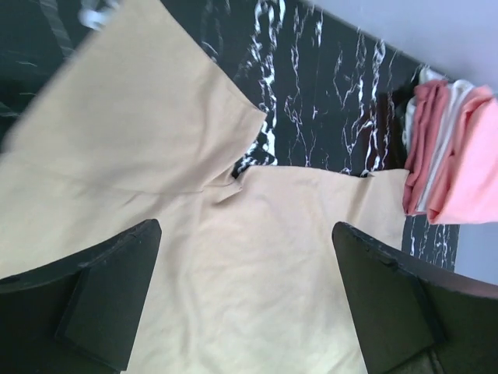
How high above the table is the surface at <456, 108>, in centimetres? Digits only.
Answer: 7.0
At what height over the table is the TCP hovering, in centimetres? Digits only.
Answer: 16.7
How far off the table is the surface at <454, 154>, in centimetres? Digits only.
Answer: 7.5
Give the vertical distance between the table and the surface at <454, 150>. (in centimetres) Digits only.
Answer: 7.5
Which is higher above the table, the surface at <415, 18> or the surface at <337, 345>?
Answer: surface at <415, 18>
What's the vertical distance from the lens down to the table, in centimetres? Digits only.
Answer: 28.9
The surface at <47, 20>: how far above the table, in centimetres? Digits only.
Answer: 0.0
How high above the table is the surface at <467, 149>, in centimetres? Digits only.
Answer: 9.4
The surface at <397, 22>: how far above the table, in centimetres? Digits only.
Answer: 4.4
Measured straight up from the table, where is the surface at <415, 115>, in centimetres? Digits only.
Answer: 1.6
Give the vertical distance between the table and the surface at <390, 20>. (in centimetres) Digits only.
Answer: 4.0
